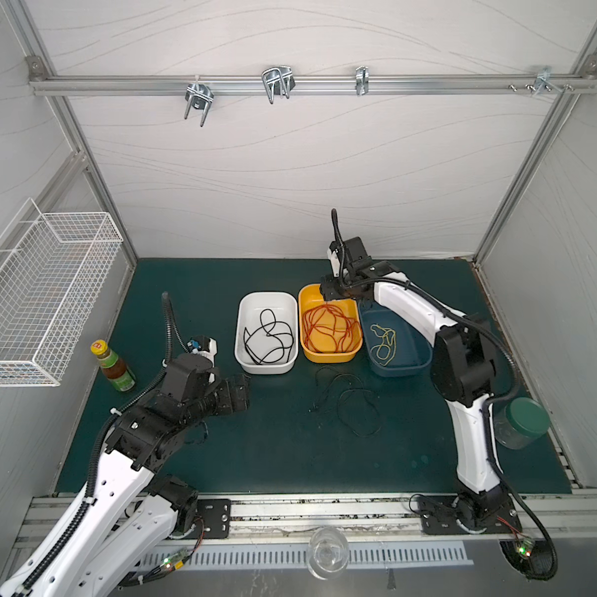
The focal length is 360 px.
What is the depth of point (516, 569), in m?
0.699
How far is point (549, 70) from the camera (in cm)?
77.6
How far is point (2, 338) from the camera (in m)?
0.658
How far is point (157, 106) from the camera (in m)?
0.879
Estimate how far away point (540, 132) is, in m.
0.932
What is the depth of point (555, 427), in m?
0.928
